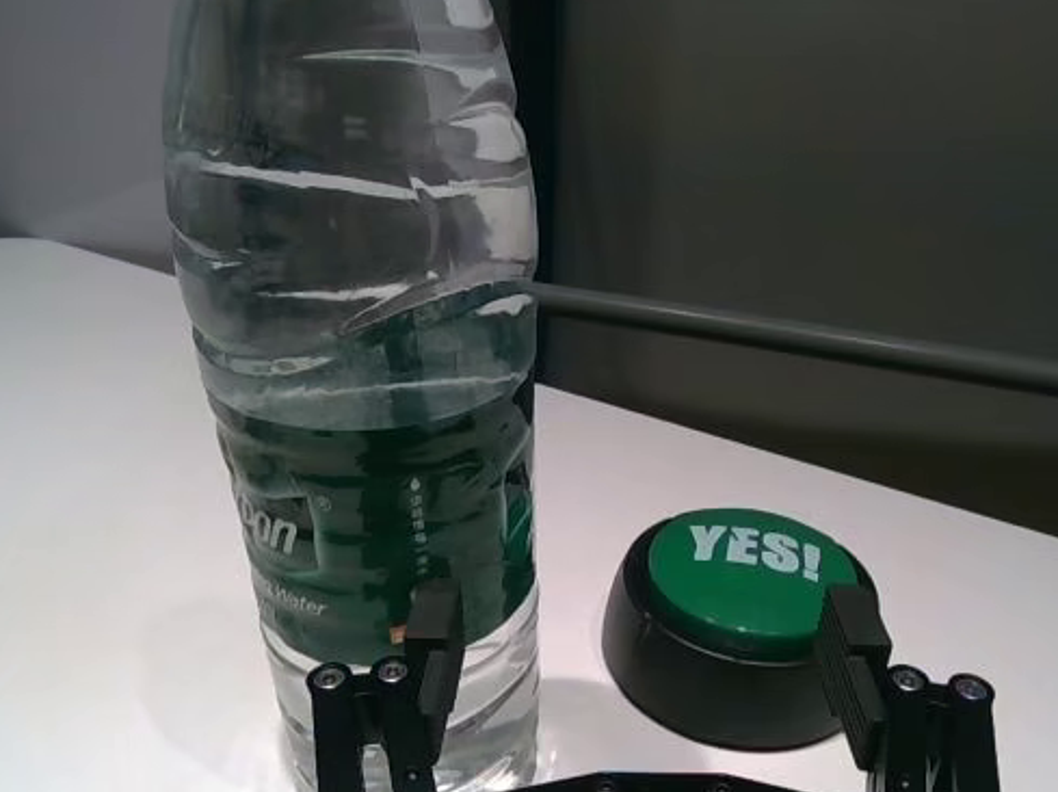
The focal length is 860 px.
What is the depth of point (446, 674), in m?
0.158
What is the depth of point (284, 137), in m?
0.124
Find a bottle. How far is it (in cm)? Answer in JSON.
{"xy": [351, 204], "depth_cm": 12.8}
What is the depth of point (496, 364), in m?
0.152
